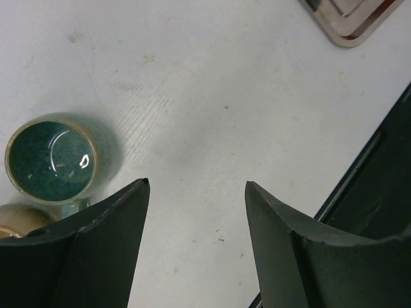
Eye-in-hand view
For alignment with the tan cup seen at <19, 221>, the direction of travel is left.
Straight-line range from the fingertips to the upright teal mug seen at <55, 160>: 26.3 cm.
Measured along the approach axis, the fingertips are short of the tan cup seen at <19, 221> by 3.2 cm.
